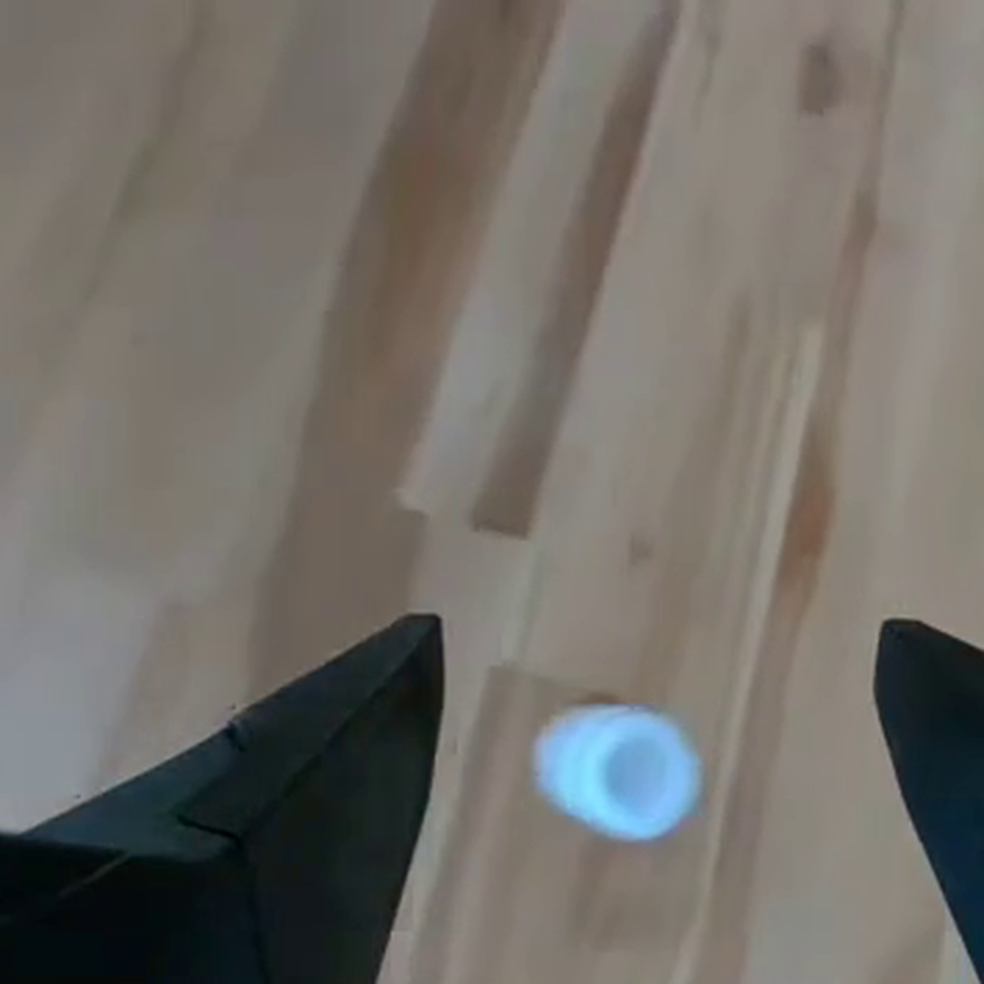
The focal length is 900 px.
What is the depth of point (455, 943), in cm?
27.6
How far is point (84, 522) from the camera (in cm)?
27.0
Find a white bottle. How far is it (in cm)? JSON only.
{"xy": [613, 769], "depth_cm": 24.4}
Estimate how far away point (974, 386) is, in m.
0.36
